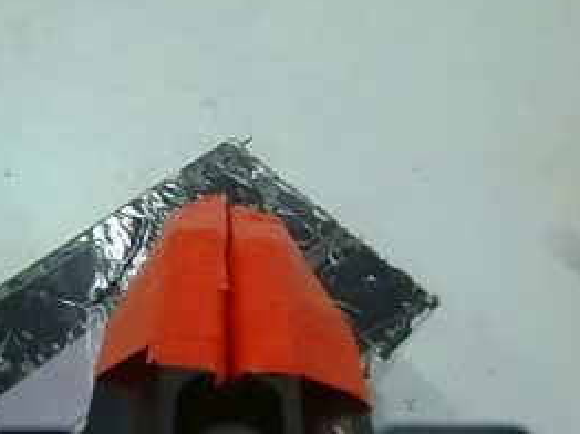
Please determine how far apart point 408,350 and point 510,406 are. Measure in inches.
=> 1.0
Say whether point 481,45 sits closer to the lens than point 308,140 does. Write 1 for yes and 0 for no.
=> 0
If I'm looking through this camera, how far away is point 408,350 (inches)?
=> 6.2
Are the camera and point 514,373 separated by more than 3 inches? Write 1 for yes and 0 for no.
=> 1
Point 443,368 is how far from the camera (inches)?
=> 6.2
